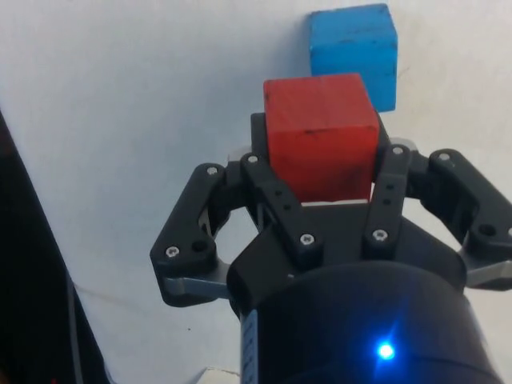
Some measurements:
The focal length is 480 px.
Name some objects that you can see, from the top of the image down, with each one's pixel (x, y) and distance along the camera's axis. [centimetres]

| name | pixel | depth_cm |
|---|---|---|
| blue cube | [362, 40] | 27.8 |
| white object | [110, 108] | 37.8 |

